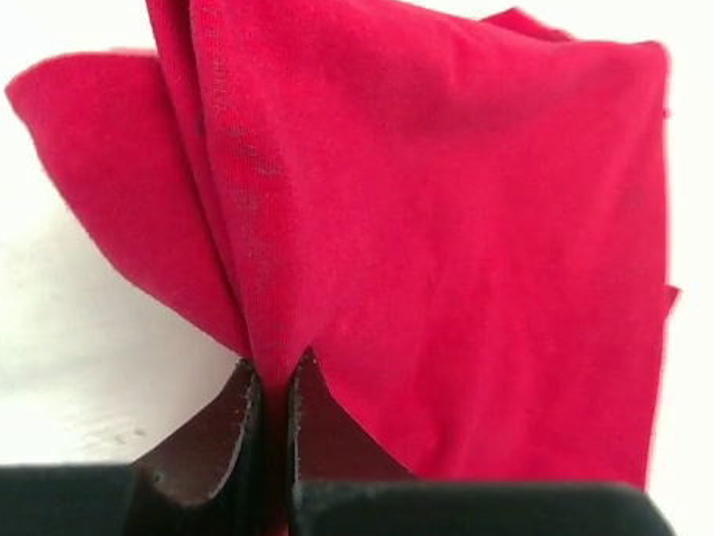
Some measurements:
Q1. Please tell me the depth of the red tee @ x=441, y=204 as seen from the camera. Give it in cm.
A1. The red tee @ x=441, y=204 is at a depth of 20.8 centimeters.

Q2. Please tell me the depth of pixel x=460, y=342 as seen from the camera. Give it in cm.
A2. Pixel x=460, y=342 is at a depth of 21.5 centimeters.

Q3. Please tell me the depth of pixel x=5, y=363 as seen from the camera. Give it in cm.
A3. Pixel x=5, y=363 is at a depth of 20.4 centimeters.

Q4. Please tell me the depth of pixel x=608, y=461 as seen from the camera. Give it in cm.
A4. Pixel x=608, y=461 is at a depth of 25.7 centimeters.

Q5. Please tell me the depth of pixel x=113, y=41 as seen from the camera. Give it in cm.
A5. Pixel x=113, y=41 is at a depth of 20.3 centimeters.

Q6. Please tell me the depth of pixel x=175, y=231 as seen from the camera. Give it in cm.
A6. Pixel x=175, y=231 is at a depth of 13.4 centimeters.

